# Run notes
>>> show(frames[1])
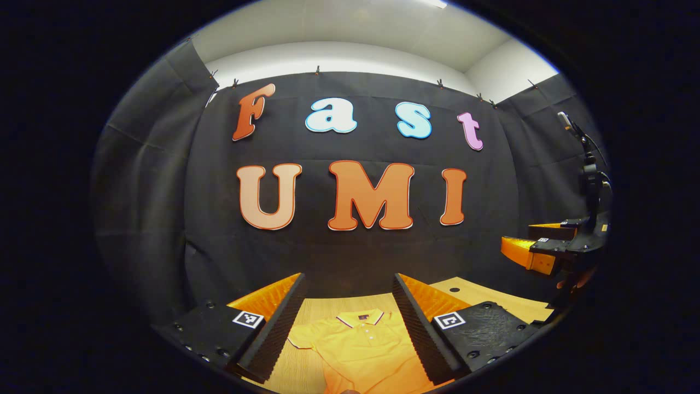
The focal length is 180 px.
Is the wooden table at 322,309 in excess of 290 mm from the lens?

Yes.

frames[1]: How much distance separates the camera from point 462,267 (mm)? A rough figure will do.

777 mm.

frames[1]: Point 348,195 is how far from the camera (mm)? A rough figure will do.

715 mm.

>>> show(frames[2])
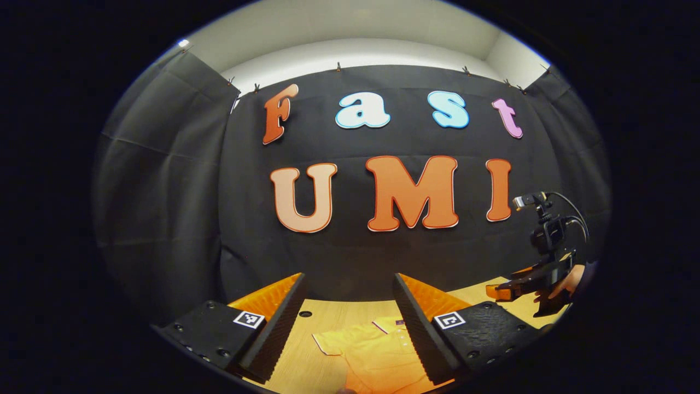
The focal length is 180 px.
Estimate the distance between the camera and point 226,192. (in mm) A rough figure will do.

724 mm.

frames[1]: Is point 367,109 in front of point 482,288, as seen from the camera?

No.

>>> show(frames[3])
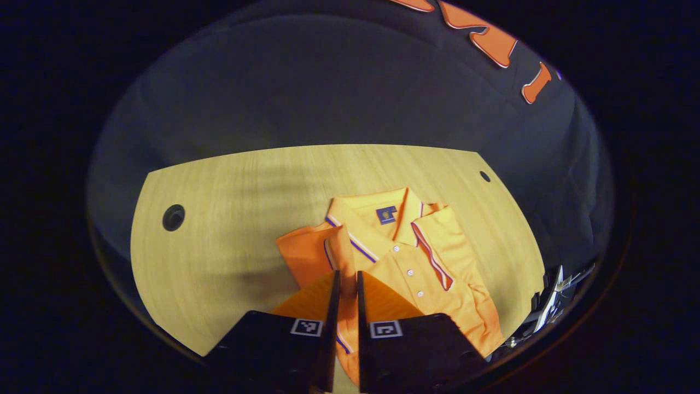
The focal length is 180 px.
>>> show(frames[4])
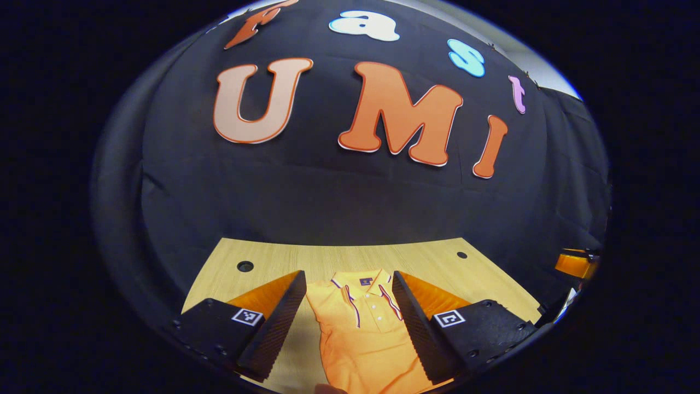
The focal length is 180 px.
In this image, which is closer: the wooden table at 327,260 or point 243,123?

Point 243,123.

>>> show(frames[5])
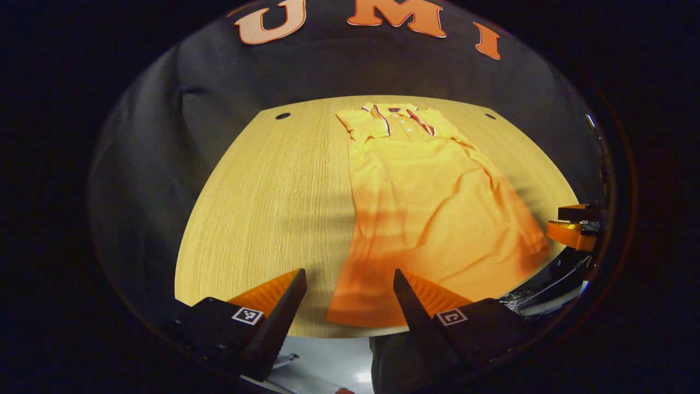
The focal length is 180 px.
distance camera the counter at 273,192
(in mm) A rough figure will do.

283 mm.

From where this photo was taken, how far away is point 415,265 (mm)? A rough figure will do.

185 mm.

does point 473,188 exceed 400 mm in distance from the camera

No.

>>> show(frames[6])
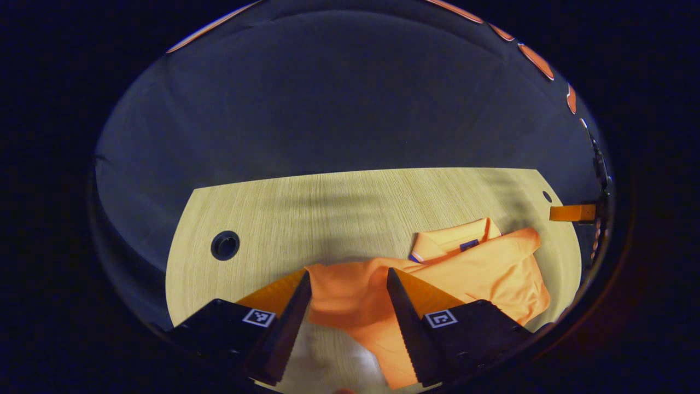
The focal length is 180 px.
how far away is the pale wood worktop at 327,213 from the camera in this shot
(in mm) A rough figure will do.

272 mm.

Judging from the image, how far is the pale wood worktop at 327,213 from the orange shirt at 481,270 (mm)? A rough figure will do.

264 mm.

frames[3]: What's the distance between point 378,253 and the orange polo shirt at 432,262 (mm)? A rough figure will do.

98 mm.

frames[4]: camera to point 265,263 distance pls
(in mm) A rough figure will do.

493 mm.

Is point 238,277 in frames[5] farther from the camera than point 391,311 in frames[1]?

No.

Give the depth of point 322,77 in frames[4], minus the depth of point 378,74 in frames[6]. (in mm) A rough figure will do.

191 mm.

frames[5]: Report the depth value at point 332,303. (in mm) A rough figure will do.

164 mm.

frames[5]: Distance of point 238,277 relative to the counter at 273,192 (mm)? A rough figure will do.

170 mm.

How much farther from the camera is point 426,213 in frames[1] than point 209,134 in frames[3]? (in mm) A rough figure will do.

555 mm.

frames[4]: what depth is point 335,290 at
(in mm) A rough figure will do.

434 mm.

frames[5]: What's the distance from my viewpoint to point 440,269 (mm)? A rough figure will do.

176 mm.

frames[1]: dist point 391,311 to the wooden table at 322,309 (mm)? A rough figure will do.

288 mm.

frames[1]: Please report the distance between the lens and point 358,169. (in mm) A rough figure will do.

733 mm.

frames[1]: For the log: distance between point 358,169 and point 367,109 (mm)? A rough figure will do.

390 mm.

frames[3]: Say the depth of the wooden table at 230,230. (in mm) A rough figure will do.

223 mm.

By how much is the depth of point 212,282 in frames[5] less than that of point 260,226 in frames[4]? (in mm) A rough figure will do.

360 mm.

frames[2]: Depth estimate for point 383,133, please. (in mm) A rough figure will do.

681 mm.

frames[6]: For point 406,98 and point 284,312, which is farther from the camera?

Point 406,98.

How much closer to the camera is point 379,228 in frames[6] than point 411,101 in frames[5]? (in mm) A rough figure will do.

285 mm.

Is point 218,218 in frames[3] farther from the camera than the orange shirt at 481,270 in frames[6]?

Yes.

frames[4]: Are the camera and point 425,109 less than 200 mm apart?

No.

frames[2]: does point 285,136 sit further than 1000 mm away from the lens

No.

